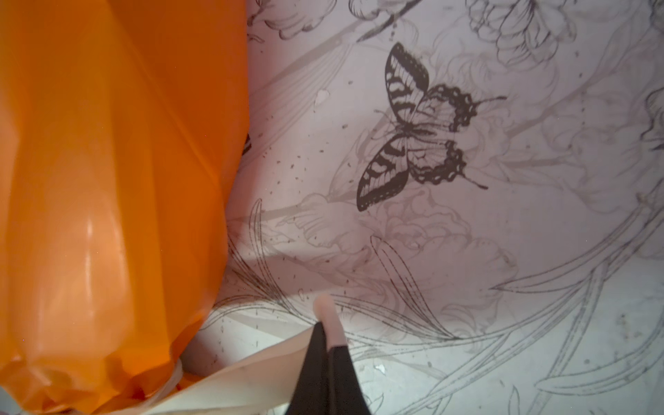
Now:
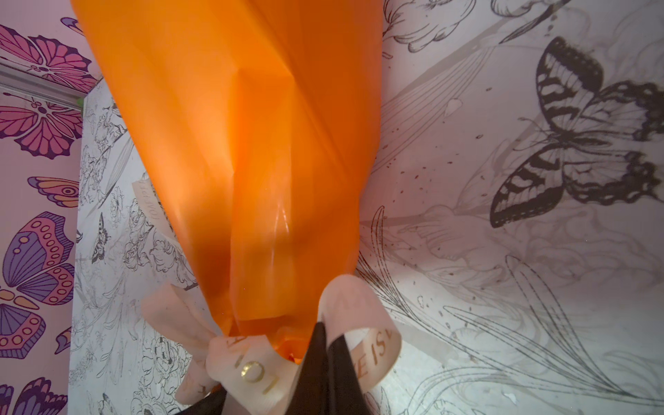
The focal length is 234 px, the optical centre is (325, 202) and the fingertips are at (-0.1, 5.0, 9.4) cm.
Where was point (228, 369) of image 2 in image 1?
out of view
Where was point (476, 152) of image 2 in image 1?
[342, 141]
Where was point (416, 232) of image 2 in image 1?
[293, 223]
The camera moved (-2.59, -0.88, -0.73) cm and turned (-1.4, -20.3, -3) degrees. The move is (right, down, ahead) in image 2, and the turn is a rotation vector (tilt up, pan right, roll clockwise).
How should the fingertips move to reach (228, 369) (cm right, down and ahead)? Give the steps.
In image 1: out of view, so can't triangulate
Depth by eye ≈ 10.0 cm
Right of the camera ≈ -4.2 cm
Down from the camera ≈ 6.7 cm
Offset = (right, down, depth) − fingertips = (-4.2, 6.7, 10.0) − (-0.1, 5.0, 9.4) = (-4.1, 1.7, 0.6) cm
If I closed now, would that point be between the fingertips? maybe
